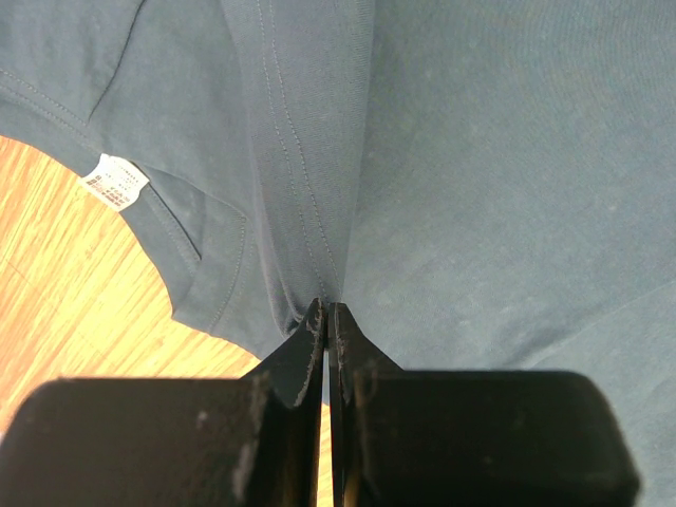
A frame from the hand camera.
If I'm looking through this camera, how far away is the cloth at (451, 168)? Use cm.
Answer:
18.4 cm
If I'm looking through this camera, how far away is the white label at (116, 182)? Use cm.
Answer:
22.6 cm
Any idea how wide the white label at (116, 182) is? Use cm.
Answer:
2.7 cm
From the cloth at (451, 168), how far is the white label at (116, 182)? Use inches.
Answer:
7.0 in
